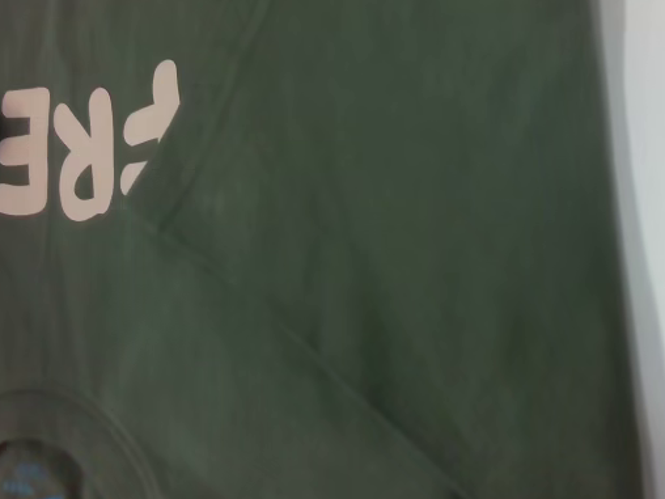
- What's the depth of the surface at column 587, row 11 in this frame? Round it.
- roughly 21 cm
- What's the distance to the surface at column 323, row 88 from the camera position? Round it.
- roughly 26 cm
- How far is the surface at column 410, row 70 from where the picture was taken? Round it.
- roughly 24 cm
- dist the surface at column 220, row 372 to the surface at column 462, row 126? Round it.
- roughly 12 cm
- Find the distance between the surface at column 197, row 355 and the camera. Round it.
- roughly 29 cm
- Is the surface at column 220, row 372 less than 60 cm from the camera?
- yes
